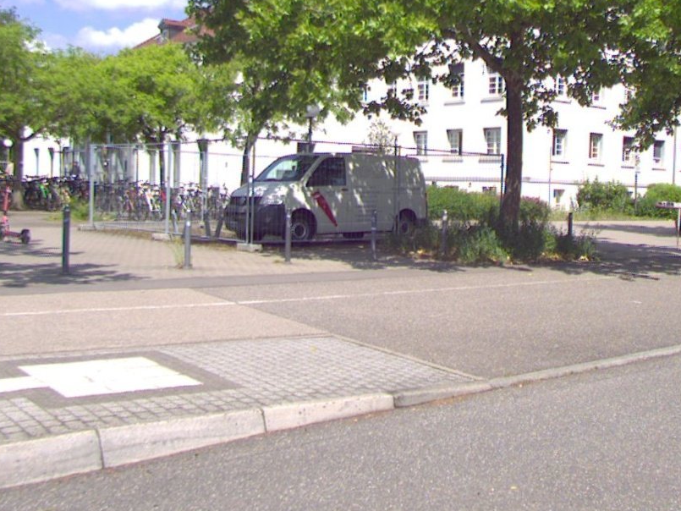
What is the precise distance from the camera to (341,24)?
38.8 ft

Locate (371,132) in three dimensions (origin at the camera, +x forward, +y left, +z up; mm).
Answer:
(43158, -1652, 6159)

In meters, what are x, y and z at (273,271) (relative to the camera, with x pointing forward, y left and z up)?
(11.89, 0.93, -0.20)

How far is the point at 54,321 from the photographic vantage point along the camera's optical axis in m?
7.43

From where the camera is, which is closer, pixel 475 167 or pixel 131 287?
pixel 131 287

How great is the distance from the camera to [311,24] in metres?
11.7

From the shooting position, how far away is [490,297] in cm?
1040

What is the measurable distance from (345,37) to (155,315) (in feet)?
18.3

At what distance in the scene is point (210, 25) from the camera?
14887 mm

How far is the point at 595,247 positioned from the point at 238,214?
8.09 meters

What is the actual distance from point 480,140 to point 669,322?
3204 cm

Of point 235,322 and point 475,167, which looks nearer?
point 235,322

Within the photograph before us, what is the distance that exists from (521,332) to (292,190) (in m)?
9.08

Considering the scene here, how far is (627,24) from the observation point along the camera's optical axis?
11.4 metres

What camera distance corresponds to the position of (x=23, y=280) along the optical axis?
995 cm

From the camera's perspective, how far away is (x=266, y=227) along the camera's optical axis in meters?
16.4

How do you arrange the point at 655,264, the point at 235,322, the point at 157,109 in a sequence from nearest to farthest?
the point at 235,322 → the point at 655,264 → the point at 157,109

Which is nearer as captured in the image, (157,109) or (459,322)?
(459,322)

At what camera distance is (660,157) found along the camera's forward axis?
4553cm

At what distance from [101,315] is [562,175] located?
34.4 meters

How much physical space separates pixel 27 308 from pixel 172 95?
74.8 ft

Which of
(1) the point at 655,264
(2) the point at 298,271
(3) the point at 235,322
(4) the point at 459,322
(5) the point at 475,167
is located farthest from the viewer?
(5) the point at 475,167

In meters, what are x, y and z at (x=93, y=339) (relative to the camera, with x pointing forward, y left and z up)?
(6.69, 1.92, -0.63)
